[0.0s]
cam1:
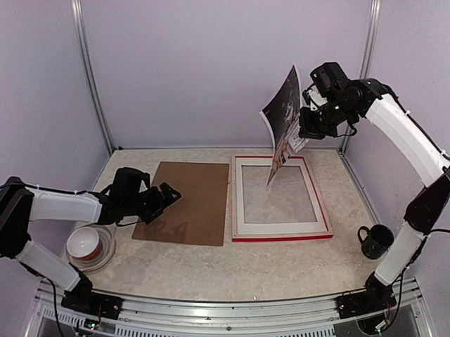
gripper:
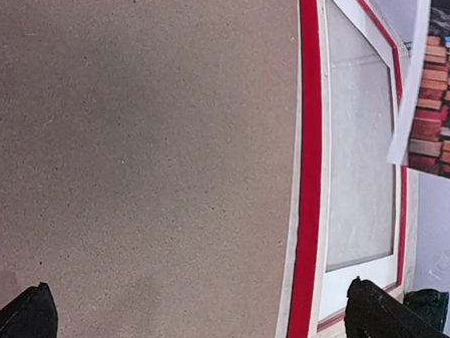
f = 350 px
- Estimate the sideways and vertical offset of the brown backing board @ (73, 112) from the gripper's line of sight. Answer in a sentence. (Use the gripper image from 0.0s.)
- Move the gripper 5.7 centimeters left and 2.6 centimeters up.
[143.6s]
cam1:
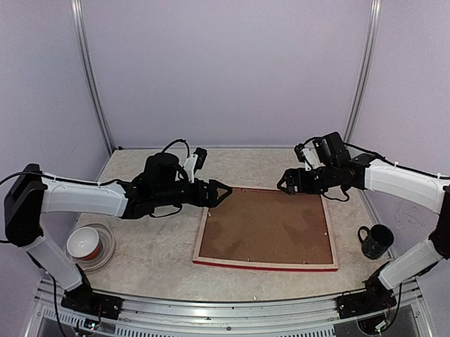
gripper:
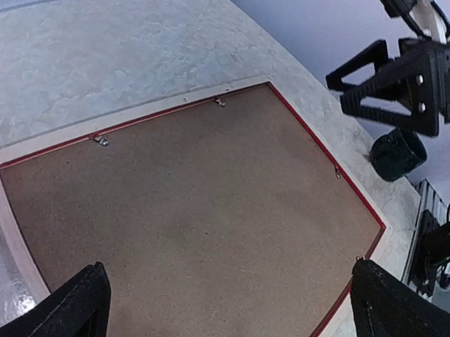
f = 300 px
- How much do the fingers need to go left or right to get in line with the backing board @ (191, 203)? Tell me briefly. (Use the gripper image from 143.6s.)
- 3.5 centimeters left, approximately.
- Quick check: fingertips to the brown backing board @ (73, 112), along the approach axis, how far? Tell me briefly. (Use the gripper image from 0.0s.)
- About 8.5 centimeters along the axis.
